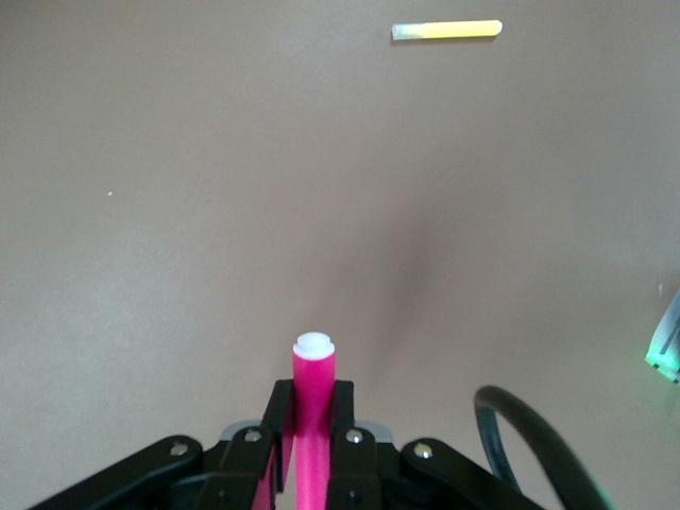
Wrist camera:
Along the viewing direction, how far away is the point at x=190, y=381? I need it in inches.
about 16.2 inches
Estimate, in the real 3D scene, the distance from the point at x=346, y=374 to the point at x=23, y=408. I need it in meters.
about 0.308 meters
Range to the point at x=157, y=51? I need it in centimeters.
about 40.6 centimeters
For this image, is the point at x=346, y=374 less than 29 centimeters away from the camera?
no
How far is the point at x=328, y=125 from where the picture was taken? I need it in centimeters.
about 44.1 centimeters
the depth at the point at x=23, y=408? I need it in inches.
about 14.9 inches
